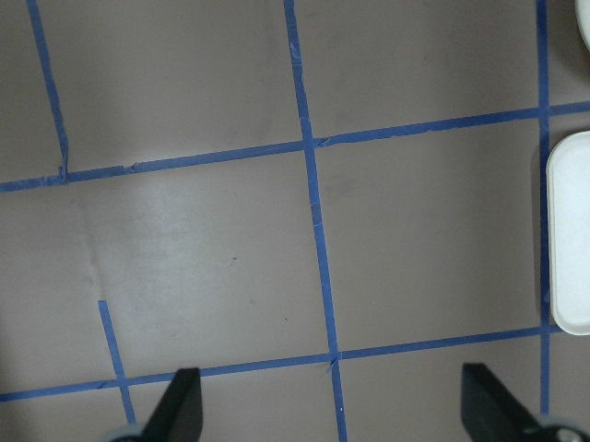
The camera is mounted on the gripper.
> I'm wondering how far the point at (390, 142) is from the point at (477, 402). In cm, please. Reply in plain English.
It's about 33.5 centimeters.
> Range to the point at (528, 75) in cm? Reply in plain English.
Maybe 42.1 centimeters.
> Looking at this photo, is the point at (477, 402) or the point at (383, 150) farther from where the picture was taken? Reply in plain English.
The point at (383, 150) is more distant.
